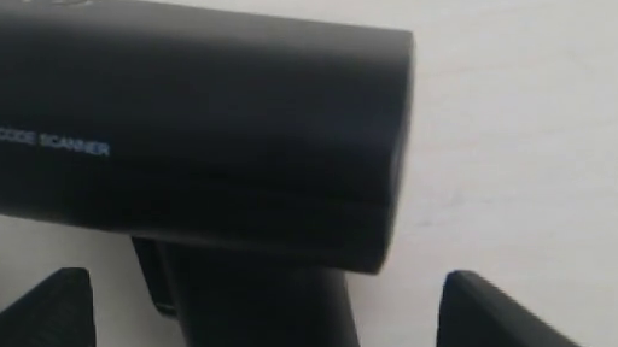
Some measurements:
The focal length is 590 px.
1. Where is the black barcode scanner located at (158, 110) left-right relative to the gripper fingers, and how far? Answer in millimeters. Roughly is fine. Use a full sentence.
Laterally, the black barcode scanner located at (158, 110) lies away from the gripper tips by 19mm to the left.
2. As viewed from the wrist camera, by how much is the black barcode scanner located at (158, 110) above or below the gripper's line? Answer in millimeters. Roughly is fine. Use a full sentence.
The gripper's vertical error to the black barcode scanner located at (158, 110), expressed in its own frame, is 46mm up.
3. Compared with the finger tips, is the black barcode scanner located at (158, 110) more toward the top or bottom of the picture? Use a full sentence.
The black barcode scanner located at (158, 110) is closer to the top edge than the finger tips.
